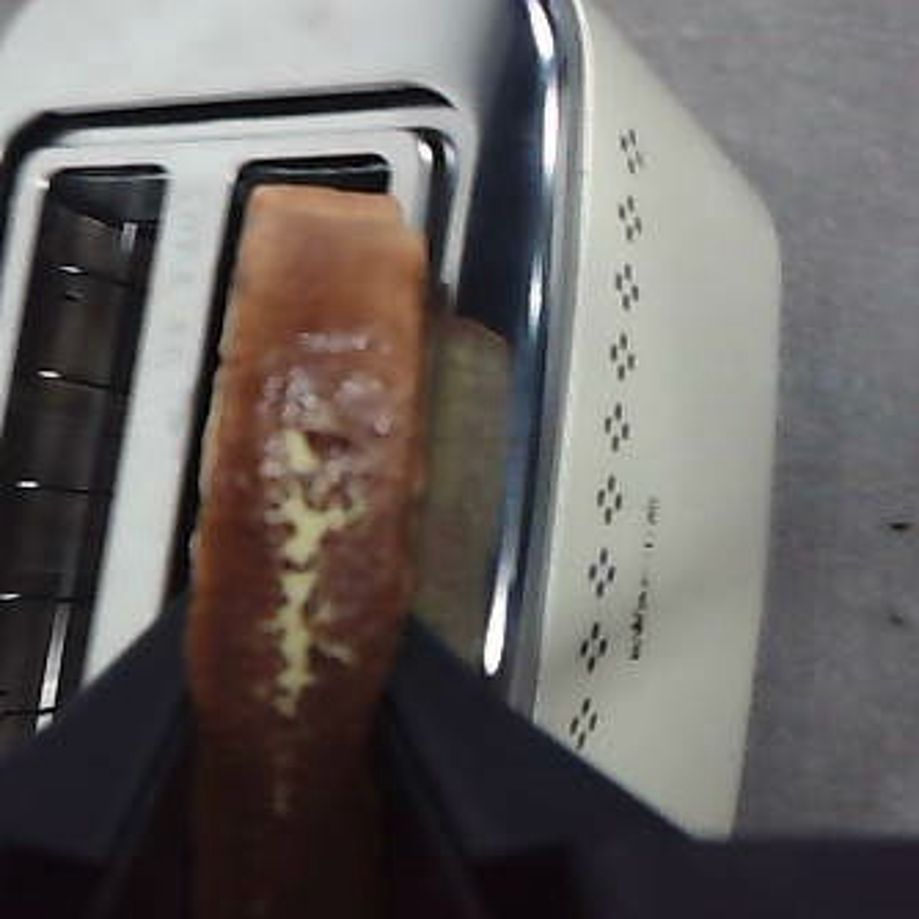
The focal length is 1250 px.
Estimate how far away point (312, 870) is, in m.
0.09
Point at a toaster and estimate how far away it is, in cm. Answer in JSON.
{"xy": [389, 45], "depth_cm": 23.8}
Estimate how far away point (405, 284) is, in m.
0.10
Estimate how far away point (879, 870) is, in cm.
5.6
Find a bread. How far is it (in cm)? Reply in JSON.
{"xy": [315, 419], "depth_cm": 9.4}
